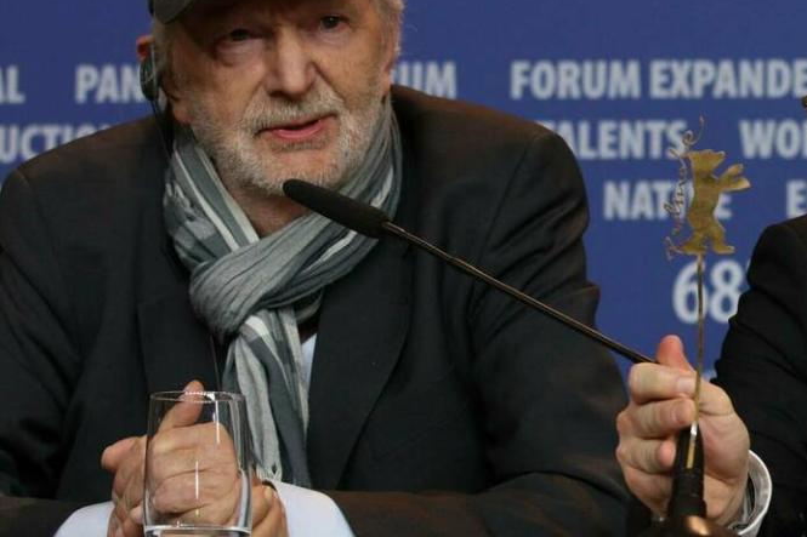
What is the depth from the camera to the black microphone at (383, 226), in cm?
484.8
